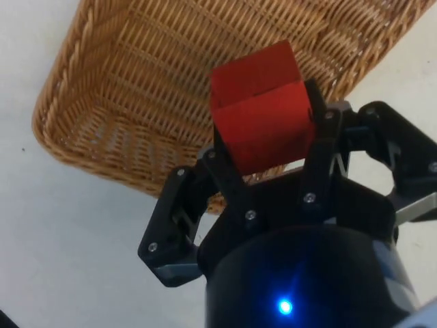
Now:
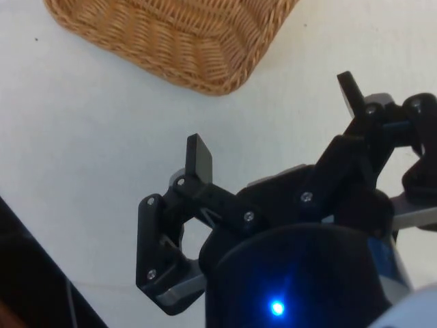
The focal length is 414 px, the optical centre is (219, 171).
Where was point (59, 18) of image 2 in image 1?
[53, 152]
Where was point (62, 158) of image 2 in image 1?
[50, 257]
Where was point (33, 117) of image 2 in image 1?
[18, 220]
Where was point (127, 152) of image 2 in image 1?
[122, 248]
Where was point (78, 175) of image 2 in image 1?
[67, 271]
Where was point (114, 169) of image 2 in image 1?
[107, 264]
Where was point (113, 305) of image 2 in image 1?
out of view
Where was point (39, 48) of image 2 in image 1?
[26, 157]
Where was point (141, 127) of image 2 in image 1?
[137, 226]
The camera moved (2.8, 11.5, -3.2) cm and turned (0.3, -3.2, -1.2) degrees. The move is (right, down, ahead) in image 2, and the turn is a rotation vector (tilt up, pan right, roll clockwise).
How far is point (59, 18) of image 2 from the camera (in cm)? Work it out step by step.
In image 1: (53, 152)
Lens distortion: small
Without the rotation = (53, 152) rotated by (-0.3, 3.2, 1.2) degrees = (80, 151)
Shift in y = 151 - 18 = 133 px
Pixels from centre = 151 - 171 = -20 px
Depth = (focal length × move down - pixels from centre × move ahead) / shift = (414 × 11.5 - (-20) × (-3.2)) / 133 = (4761 - 64) / 133 = 4697 / 133 = 35.3 cm
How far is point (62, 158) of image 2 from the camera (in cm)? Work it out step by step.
In image 1: (50, 257)
Lens distortion: small
Without the rotation = (50, 257) rotated by (-0.3, 3.2, 1.2) degrees = (75, 254)
Shift in y = 254 - 158 = 96 px
Pixels from centre = 254 - 171 = 83 px
Depth = (focal length × move down - pixels from centre × move ahead) / shift = (414 × 11.5 - 83 × (-3.2)) / 96 = (4761 - (-265.6)) / 96 = 5026.6 / 96 = 52.4 cm
